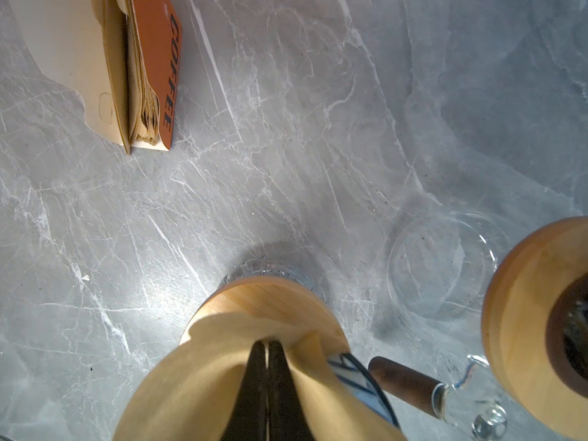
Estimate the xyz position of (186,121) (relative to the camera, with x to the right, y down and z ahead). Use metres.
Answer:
(-0.104, -0.089, 0.226)

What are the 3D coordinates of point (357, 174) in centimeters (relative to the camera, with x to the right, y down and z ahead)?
(5.8, -4.1, 23.9)

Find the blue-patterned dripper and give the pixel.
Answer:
(357,377)

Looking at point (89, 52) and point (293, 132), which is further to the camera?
point (293, 132)

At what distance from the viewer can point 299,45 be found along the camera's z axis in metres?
0.225

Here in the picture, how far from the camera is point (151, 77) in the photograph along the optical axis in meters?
0.161

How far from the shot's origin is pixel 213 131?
228mm

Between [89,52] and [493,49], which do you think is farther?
[493,49]

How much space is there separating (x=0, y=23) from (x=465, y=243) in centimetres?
49.0

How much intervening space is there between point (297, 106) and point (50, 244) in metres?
0.281

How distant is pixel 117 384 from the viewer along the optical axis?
9.77 inches

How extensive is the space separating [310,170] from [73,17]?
7.61 inches

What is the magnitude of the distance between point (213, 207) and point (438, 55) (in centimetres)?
24.4

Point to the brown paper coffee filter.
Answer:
(194, 381)

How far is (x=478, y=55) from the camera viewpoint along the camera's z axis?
0.768ft

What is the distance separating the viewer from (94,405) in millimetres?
250

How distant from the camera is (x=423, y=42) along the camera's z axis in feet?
0.757

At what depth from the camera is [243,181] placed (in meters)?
0.234
